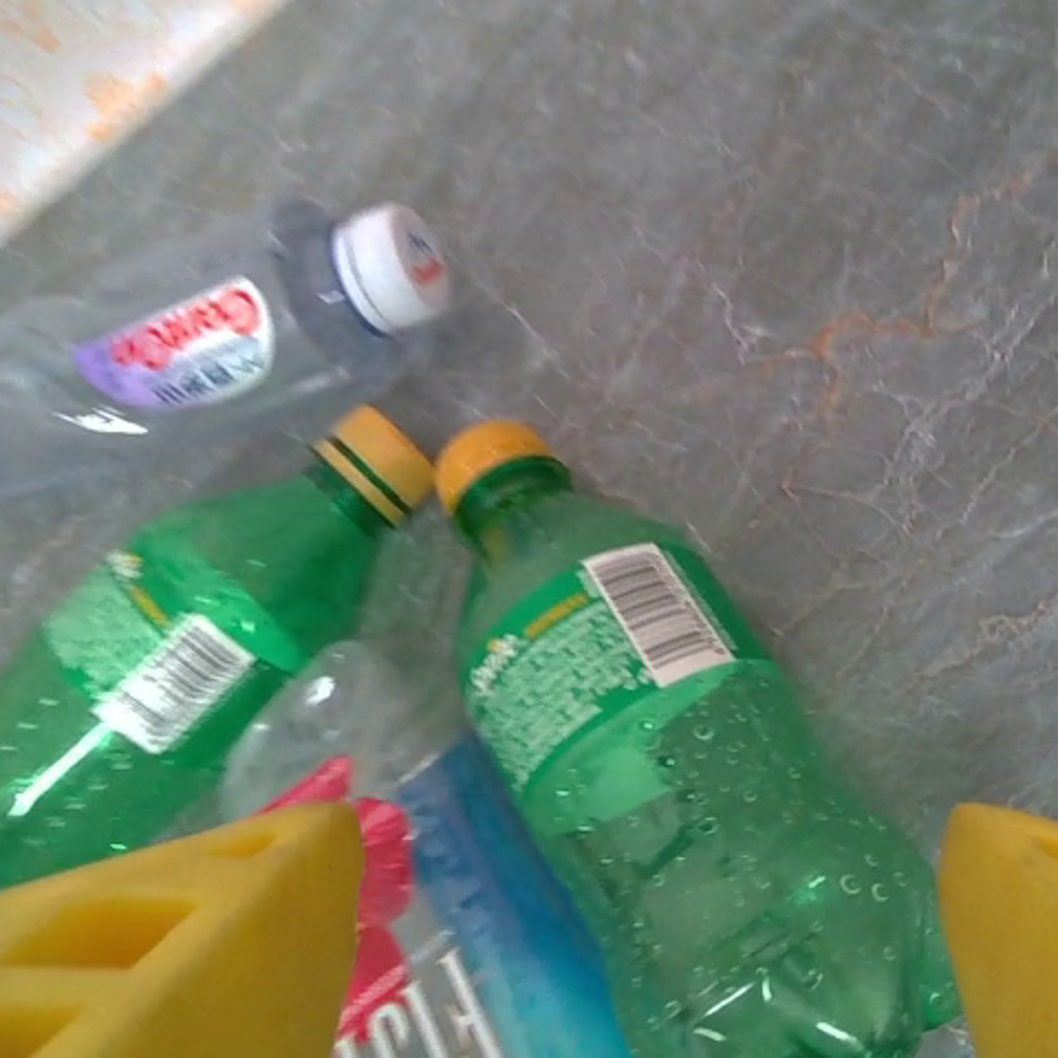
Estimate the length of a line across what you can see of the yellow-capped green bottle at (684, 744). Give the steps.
Actual size ≈ 5.8 cm
Edge pixels: (525, 823), (794, 691)
Size in pixels = √((794 - 525)² + (823 - 691)²) = 300 px
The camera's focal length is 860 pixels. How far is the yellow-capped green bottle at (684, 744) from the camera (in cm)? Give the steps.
Depth = focal length · actual size / size in pixels = 860 · 5.8 / 300 = 16.6 cm
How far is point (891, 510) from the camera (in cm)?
20.7
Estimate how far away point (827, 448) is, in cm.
21.6
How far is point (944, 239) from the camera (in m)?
0.22
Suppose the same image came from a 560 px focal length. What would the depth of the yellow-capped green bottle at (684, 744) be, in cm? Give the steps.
Depth = focal length · actual size / size in pixels = 560 · 5.8 / 300 = 10.8 cm
